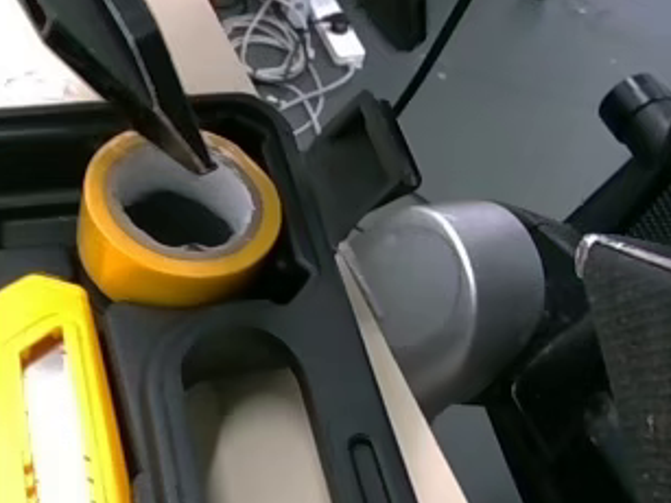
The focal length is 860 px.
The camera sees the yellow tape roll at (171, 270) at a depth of 18.8 cm.
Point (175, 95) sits 18.3 cm from the camera.
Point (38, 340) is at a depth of 18.8 cm.
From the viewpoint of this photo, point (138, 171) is 21.0 cm away.
